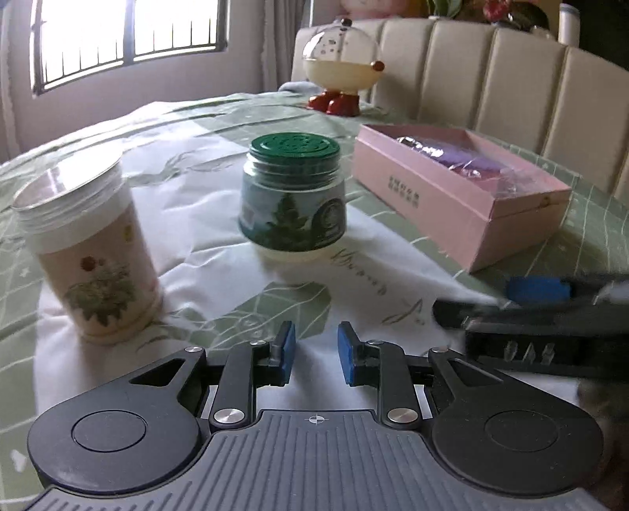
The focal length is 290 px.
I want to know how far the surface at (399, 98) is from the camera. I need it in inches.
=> 28.8
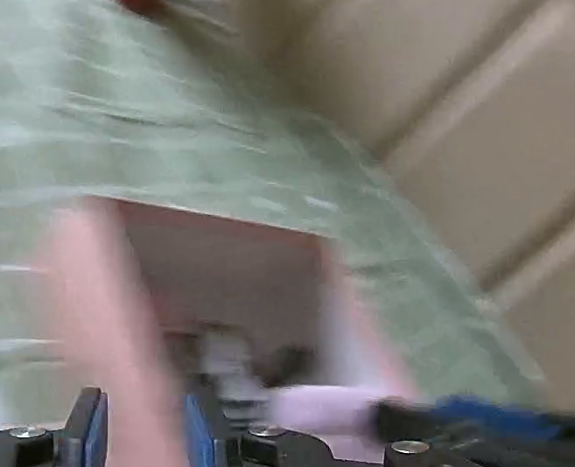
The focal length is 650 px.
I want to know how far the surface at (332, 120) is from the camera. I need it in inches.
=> 29.9
